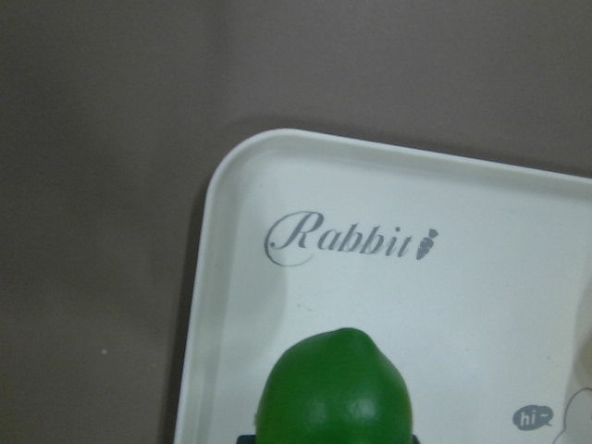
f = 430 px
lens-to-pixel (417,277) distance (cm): 22.5
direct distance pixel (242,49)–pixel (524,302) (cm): 20.2
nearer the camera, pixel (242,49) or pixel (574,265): pixel (242,49)
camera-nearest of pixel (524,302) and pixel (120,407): pixel (120,407)
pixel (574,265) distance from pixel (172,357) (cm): 22.6
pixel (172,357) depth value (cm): 20.2
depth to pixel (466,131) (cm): 22.0
